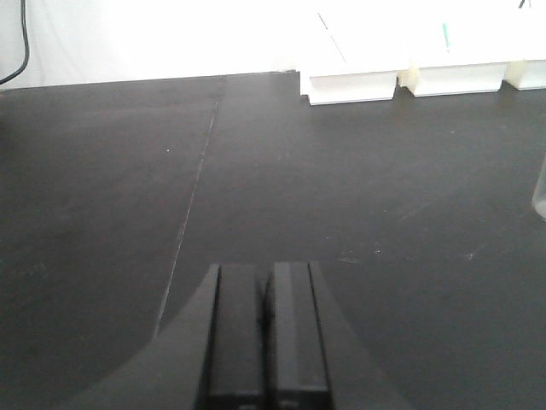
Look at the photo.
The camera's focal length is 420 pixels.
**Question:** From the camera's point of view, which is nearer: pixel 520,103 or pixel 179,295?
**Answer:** Pixel 179,295 is closer.

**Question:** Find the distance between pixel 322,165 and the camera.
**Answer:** Its depth is about 489 mm.

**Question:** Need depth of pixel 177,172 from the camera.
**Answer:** It's roughly 502 mm from the lens.

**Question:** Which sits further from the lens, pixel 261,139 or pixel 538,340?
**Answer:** Pixel 261,139 is deeper.

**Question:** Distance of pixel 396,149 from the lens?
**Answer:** 509 mm.

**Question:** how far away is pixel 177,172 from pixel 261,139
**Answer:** Close to 127 mm.

